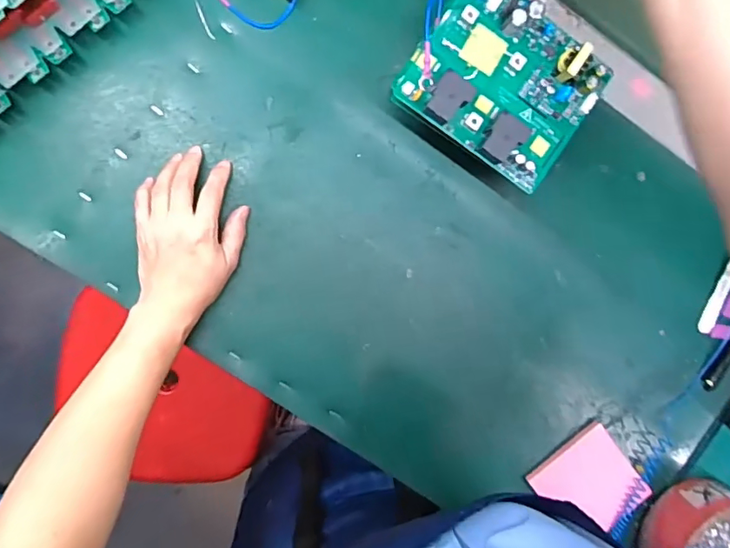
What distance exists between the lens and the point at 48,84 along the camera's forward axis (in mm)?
409

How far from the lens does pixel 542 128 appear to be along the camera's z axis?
1.253 feet

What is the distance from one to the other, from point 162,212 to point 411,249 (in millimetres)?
210

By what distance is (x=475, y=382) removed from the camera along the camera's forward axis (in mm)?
468

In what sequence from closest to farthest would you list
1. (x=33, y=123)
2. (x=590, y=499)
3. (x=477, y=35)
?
(x=477, y=35), (x=33, y=123), (x=590, y=499)

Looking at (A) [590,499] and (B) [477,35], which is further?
(A) [590,499]

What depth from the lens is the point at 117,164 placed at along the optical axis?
42.2 cm

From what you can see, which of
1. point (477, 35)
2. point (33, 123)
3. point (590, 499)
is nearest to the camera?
point (477, 35)

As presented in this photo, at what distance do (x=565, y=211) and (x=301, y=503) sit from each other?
40.7 cm

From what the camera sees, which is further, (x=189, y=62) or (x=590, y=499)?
(x=590, y=499)

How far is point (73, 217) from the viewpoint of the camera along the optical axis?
417 mm

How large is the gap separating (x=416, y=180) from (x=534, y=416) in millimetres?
243

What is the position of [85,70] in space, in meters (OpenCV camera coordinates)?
(-0.228, -0.167, 0.411)

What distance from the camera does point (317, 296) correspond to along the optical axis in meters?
0.453

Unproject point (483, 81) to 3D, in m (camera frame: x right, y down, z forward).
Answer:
(0.089, -0.145, 0.374)

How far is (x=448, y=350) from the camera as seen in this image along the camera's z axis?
46.5cm

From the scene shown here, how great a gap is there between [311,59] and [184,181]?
0.151m

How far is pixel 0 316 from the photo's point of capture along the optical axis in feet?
4.236

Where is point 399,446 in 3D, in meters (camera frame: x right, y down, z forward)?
(0.031, 0.155, 0.464)

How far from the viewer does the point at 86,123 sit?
1.361 feet

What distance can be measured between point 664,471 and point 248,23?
1.824 feet

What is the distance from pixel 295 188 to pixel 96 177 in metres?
0.163

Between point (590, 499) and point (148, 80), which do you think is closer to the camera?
point (148, 80)
